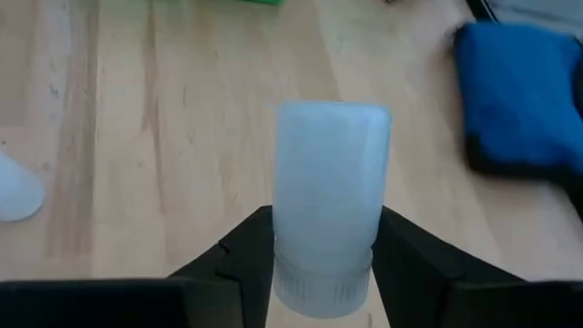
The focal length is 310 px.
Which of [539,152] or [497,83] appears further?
[497,83]

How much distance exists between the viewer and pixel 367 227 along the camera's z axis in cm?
9.0

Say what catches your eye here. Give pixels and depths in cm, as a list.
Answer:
- small white bottle (331, 196): 8.6 cm

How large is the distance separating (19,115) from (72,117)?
3.4cm

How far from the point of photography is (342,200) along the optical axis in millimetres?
86

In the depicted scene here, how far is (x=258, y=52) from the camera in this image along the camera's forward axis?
32.9 cm

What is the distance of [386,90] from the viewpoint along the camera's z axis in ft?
1.220

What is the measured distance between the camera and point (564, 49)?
41.3 centimetres

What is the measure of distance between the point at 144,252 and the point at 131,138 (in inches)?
3.65

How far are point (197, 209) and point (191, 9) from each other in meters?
0.219

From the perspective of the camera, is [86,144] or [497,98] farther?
[497,98]

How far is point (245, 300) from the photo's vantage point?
0.063 meters

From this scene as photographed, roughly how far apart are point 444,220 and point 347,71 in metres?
0.199

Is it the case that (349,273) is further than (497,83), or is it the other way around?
(497,83)

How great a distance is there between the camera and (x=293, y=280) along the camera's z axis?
0.097m

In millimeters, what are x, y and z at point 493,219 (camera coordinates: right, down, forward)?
(229, 63, 342)

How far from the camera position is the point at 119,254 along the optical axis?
0.210m

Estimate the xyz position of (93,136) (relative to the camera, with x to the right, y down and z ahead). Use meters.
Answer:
(-0.156, -0.021, 0.236)
